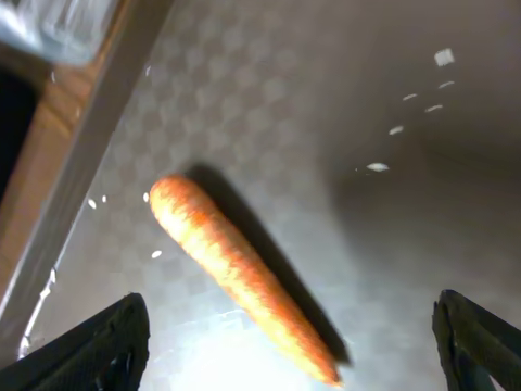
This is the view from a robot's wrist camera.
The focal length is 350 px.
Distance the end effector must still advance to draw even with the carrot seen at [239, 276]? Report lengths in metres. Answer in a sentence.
Counting only the direction the gripper points, the carrot seen at [239, 276] is ahead of the jaw tips by 0.059 metres.
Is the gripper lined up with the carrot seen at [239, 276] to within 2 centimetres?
Nope
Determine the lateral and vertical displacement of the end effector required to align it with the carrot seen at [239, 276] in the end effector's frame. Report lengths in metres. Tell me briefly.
Shift 0.021 metres left and 0.030 metres down.
